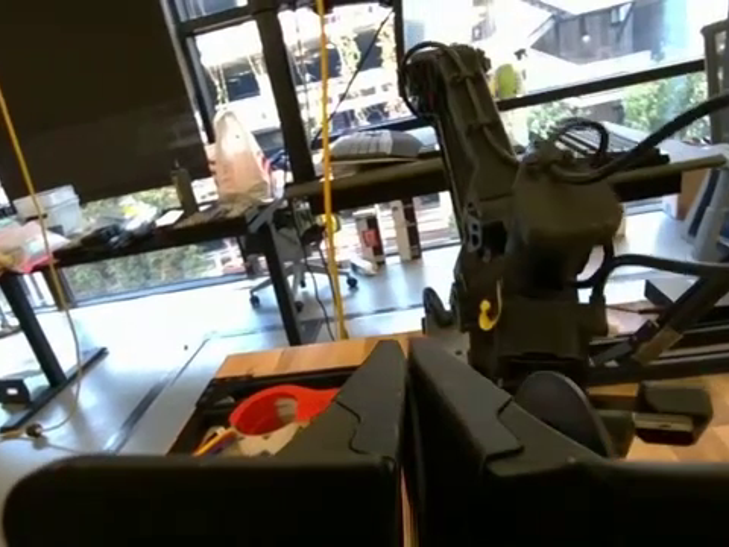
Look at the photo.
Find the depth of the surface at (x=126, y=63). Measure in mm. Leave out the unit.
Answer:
3068
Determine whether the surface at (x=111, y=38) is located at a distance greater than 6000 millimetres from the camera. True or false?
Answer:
false
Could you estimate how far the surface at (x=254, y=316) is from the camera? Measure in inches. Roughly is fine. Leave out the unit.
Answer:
123
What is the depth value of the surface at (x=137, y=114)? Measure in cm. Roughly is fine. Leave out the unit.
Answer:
315
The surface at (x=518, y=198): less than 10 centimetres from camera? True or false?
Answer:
false
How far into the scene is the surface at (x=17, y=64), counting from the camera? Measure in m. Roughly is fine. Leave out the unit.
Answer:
3.06
